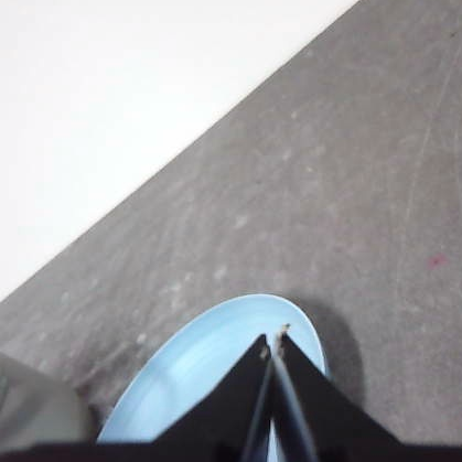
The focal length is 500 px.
gripper-frame in-plane end effector move to the blue plate at (193,368) (inches): left 2.3 / down 5.6
the blue plate at (193,368) axial distance ahead of gripper (inches): 7.7
